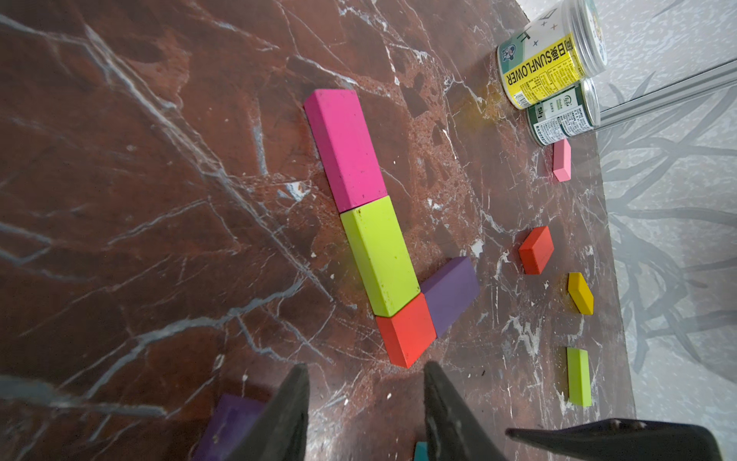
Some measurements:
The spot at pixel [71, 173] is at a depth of 86 millimetres.
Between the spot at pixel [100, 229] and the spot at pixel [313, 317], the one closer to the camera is the spot at pixel [100, 229].
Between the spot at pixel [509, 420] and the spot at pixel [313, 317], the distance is 217 millimetres.
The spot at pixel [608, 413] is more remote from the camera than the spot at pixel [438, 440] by 331 millimetres.
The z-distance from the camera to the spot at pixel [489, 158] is 272 millimetres.
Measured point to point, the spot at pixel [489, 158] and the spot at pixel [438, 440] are 258 millimetres apart.
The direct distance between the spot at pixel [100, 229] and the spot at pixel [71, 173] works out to 19 millimetres.
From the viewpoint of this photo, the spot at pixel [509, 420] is 229 millimetres away.
